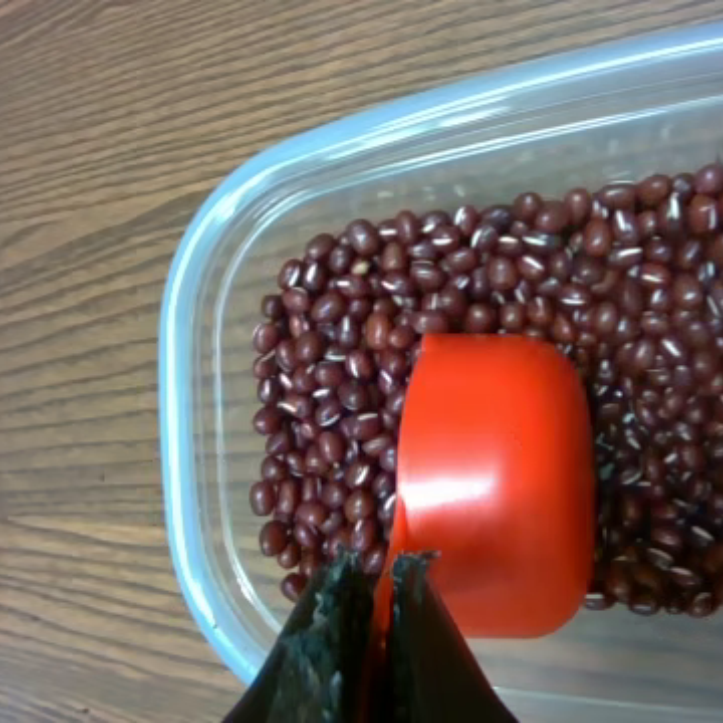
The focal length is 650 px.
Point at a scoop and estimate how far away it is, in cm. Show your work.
Position in the image: (495, 438)
Endpoints: (491, 336), (491, 635)
Size in the image = 635 - 336 = 299 px
Physical size ≈ 5.8 cm
Depth = focal length × physical size / size in the image = 650 × 5.8 / 299 = 12.6 cm
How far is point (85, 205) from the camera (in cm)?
25.4
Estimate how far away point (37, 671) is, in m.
0.25
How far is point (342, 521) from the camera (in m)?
0.15
